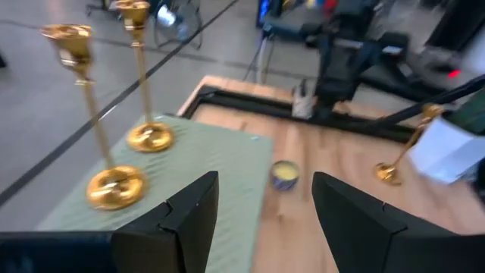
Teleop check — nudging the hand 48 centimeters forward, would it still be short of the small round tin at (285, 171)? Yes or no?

no

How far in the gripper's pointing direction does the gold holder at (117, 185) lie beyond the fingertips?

16.4 centimeters

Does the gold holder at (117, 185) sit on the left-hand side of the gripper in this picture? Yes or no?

yes

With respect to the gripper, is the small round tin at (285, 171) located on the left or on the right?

right

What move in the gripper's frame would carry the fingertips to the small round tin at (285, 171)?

7.5 centimeters to the right, 19.1 centimeters down and 37.5 centimeters forward

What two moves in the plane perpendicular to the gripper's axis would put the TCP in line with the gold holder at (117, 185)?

16.7 centimeters to the left and 10.0 centimeters down

